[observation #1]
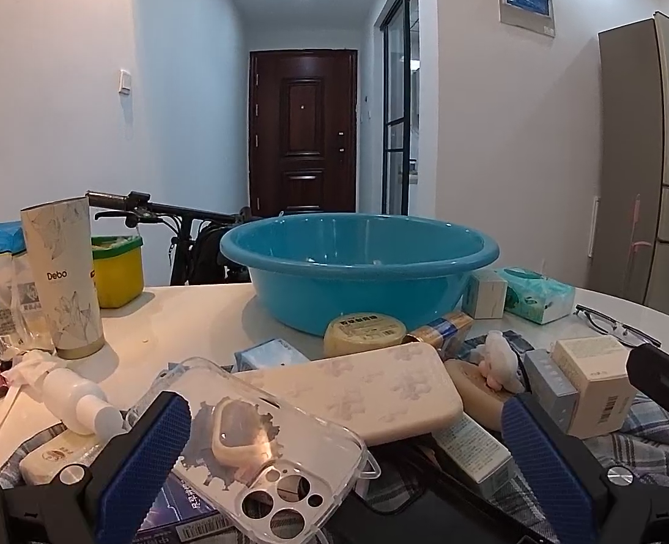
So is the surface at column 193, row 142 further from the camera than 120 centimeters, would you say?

Yes

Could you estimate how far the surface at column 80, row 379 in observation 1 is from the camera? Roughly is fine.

21 centimeters

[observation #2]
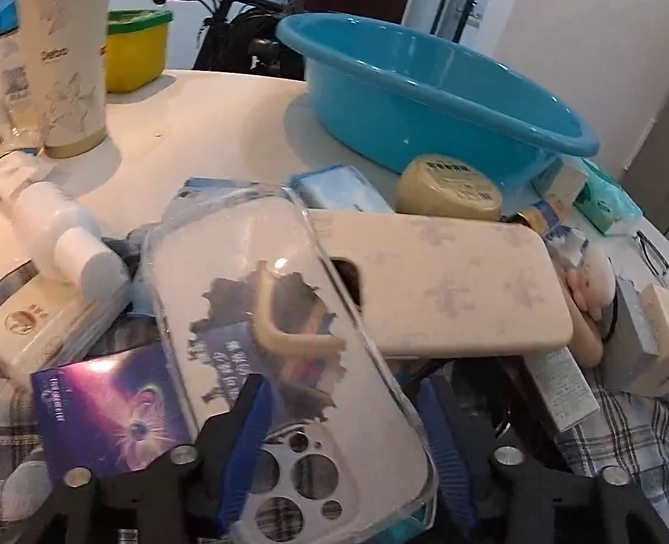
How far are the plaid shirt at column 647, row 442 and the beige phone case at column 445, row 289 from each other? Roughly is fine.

19 centimeters

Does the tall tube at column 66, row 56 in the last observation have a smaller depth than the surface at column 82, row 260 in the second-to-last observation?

Yes

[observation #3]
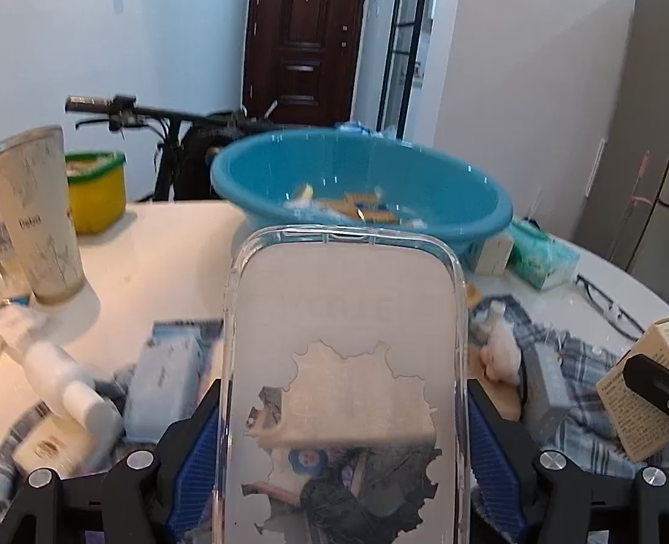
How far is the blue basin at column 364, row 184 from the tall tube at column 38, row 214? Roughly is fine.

44 centimeters

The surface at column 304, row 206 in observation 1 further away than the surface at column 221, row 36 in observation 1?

Yes

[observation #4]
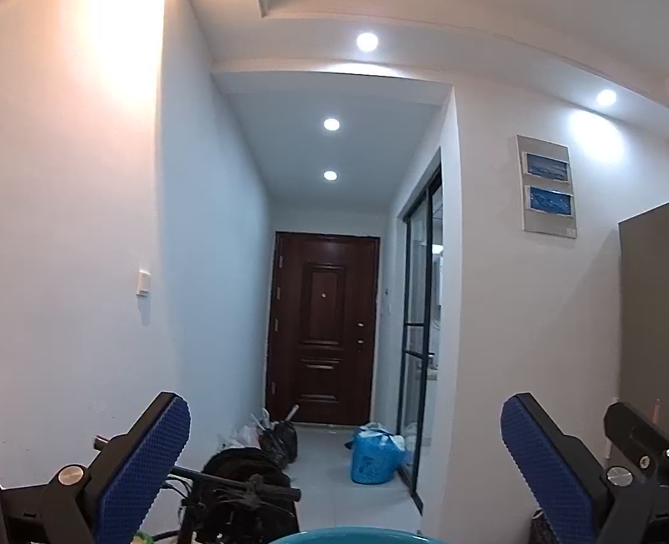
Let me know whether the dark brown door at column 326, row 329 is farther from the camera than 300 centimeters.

Yes

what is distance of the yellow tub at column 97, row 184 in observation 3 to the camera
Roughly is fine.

39 centimeters

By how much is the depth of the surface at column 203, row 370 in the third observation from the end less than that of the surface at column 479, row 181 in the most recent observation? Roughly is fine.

147 centimeters

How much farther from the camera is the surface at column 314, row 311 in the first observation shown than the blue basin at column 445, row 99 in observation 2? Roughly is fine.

16 centimeters

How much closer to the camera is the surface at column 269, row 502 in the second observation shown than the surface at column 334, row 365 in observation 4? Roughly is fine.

394 centimeters

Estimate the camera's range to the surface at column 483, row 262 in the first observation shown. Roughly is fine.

36 centimeters

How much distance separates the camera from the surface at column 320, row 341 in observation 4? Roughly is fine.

410 centimeters

